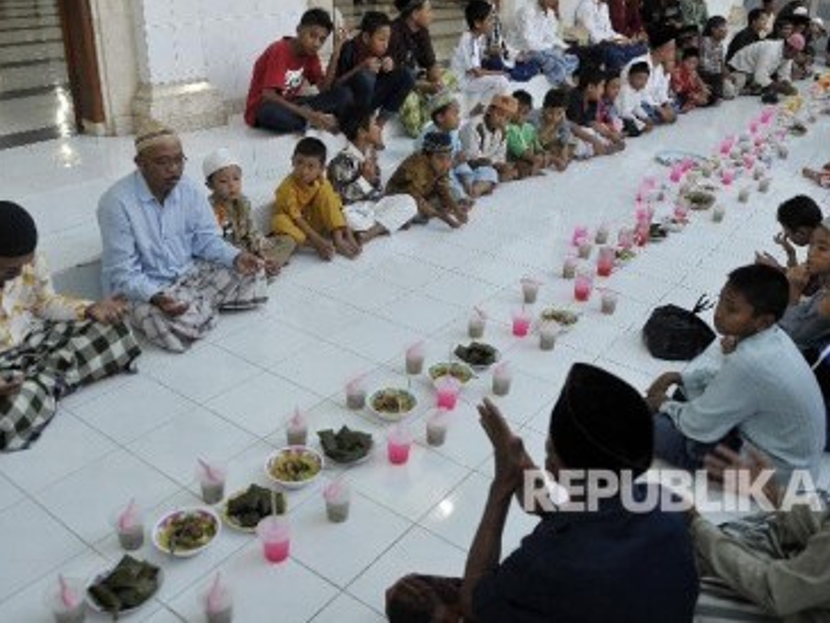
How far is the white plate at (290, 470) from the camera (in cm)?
308.0
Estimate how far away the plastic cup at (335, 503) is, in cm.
287.2
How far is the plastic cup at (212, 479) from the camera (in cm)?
294.3
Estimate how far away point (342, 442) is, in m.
3.232
